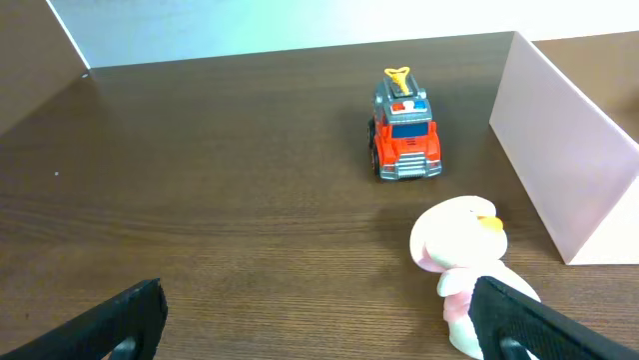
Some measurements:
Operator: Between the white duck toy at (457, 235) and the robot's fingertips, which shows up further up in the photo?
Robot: the white duck toy at (457, 235)
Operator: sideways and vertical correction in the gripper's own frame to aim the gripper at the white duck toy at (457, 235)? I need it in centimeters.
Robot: 9.1cm to the right / 5.5cm down
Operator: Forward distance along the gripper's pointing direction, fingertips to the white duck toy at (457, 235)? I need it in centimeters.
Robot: 10.6cm
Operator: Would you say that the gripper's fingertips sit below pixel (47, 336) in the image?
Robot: no
